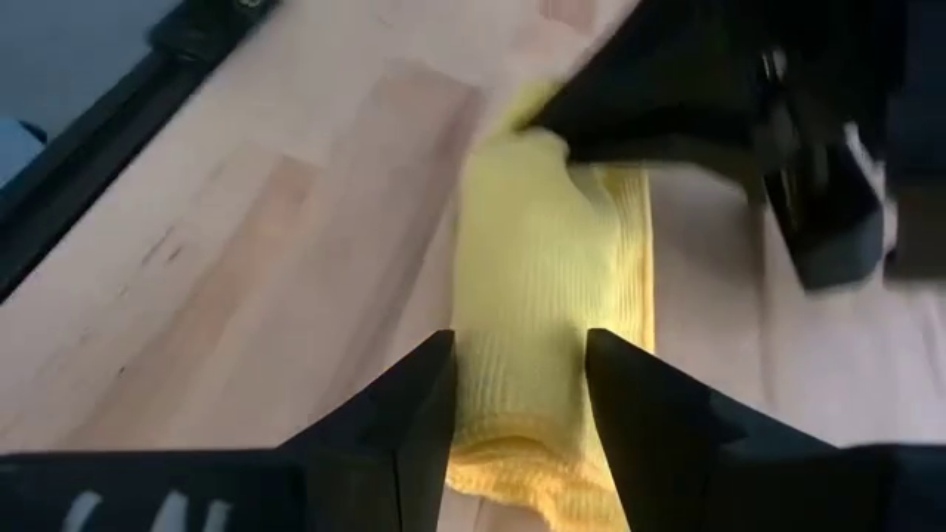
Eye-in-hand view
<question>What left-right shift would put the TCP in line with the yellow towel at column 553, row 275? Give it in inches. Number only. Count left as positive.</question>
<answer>-0.4</answer>
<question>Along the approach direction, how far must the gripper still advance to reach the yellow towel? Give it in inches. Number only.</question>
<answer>0.7</answer>
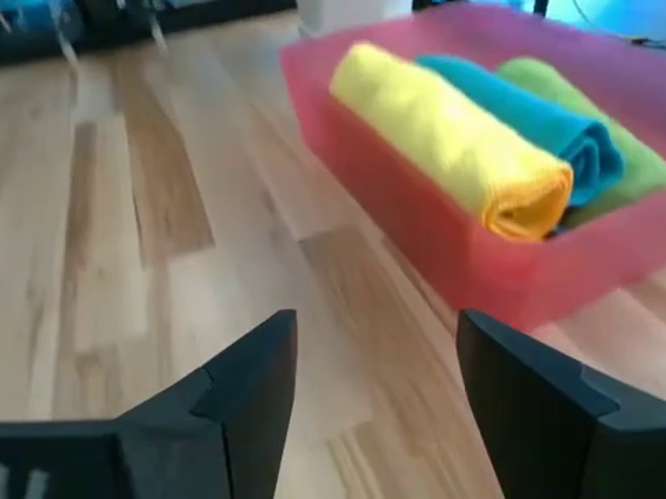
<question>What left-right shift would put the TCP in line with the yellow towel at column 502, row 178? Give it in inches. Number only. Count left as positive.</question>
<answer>-2.1</answer>
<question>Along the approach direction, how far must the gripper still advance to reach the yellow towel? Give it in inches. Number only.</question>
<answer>3.0</answer>
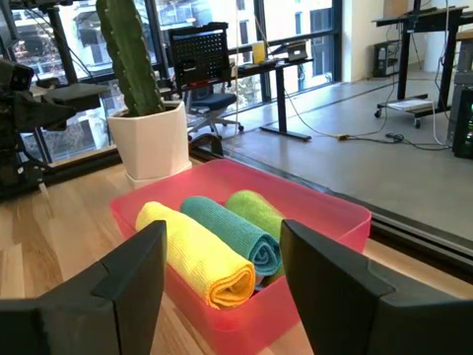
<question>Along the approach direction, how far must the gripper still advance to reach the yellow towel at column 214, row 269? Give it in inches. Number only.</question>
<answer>4.4</answer>
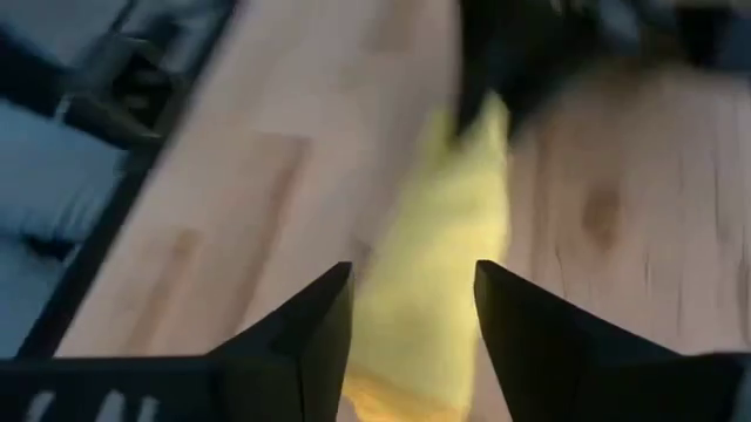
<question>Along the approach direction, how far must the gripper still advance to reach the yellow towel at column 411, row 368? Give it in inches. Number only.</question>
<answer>1.1</answer>
